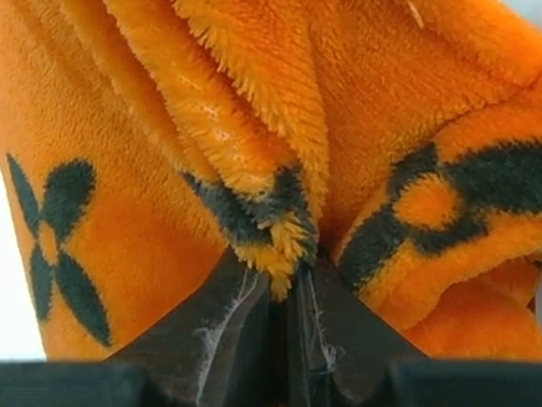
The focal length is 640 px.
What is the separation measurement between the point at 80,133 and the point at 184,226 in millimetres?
35

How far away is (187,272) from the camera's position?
0.153 meters

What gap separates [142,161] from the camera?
14.7 cm

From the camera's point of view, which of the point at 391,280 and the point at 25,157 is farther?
the point at 25,157

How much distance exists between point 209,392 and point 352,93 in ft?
0.266

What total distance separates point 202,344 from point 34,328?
345mm

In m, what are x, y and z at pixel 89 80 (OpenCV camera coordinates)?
(-0.042, -0.028, 0.147)

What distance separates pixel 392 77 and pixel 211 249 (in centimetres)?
5.6

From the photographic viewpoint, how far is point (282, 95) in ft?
0.403

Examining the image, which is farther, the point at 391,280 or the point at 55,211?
the point at 55,211

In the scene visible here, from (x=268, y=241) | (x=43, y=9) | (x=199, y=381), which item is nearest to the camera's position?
(x=199, y=381)

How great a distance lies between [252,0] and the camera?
12.4cm

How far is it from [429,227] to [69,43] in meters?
0.090

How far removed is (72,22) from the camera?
0.458ft

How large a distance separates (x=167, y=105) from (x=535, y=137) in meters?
0.075

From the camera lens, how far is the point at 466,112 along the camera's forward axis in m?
0.133

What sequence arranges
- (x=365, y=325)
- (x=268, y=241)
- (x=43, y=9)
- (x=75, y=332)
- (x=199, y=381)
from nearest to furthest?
(x=199, y=381), (x=365, y=325), (x=268, y=241), (x=43, y=9), (x=75, y=332)

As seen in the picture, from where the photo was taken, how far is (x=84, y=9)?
0.137m

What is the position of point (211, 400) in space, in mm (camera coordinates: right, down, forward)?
(-6, 21, 67)

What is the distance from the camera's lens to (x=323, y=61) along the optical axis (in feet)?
0.431

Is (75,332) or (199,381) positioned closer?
(199,381)

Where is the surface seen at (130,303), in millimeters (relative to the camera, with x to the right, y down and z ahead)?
(-35, 25, 162)

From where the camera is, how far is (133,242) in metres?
0.158
